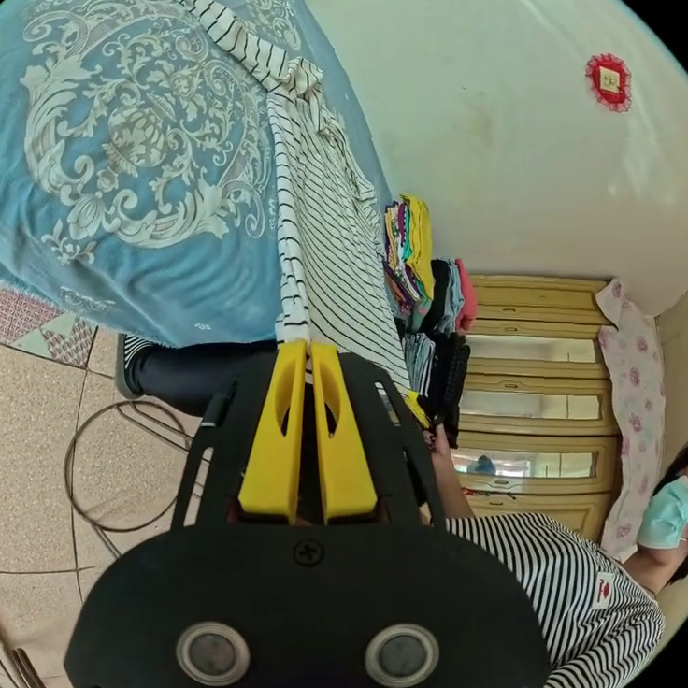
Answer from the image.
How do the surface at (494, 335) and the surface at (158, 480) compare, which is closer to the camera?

The surface at (158, 480).

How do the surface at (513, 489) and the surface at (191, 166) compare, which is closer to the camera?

The surface at (191, 166).

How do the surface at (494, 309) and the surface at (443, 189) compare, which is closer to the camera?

The surface at (443, 189).

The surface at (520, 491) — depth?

Approx. 2.11 metres.

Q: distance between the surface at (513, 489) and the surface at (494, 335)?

Approx. 1.62 metres.

